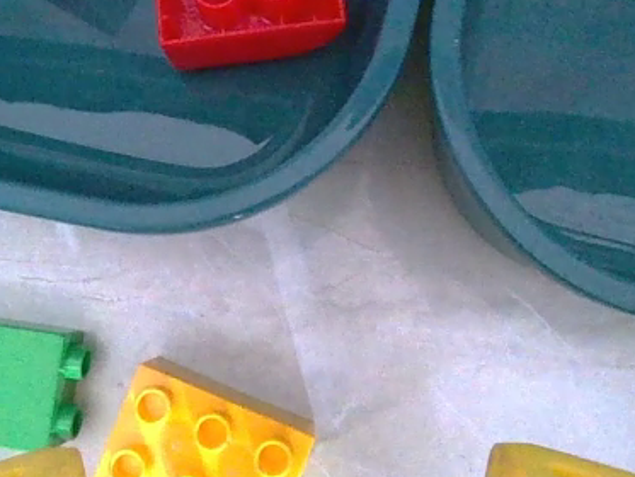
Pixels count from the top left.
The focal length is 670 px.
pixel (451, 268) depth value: 19 cm
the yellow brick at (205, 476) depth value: 16 cm
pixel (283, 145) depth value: 19 cm
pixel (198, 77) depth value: 19 cm
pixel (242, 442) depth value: 16 cm
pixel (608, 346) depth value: 19 cm
